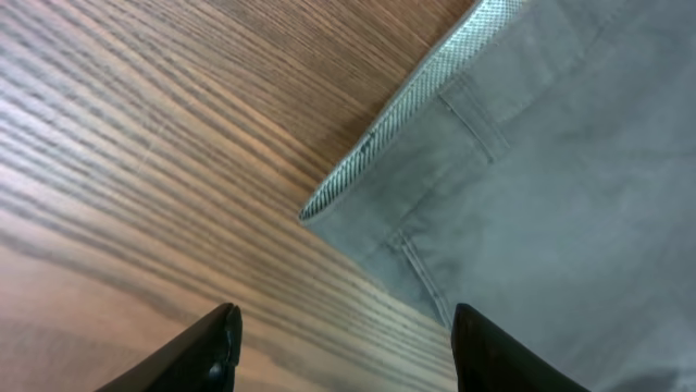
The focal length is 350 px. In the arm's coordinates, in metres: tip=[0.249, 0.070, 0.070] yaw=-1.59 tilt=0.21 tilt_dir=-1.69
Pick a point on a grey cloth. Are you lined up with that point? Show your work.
Grey cloth: at (513, 211)
Going straight down, the gripper lands at: (311, 187)
Gap right in the picture ≈ 0.118 m
Gap up in the picture ≈ -0.027 m
Picture right, in the arm's axes = (cos(yaw), sin(yaw)) = (cos(-1.59), sin(-1.59)) = (-0.019, -1.000)
Picture up, in the arm's axes = (-sin(yaw), cos(yaw)) = (1.000, -0.019)
Move = gap right × picture right + gap up × picture up = 0.118 × (-0.019, -1.000) + (-0.027) × (1.000, -0.019) = (-0.029, -0.117) m
New position = tip + move = (0.249, 0.070) + (-0.029, -0.117) = (0.220, -0.047) m
Distance to move = √((-0.029)² + (-0.117)²) = 0.121 m
Lined up (within 0.02 m)? 0.121 ≥ 0.02, so no
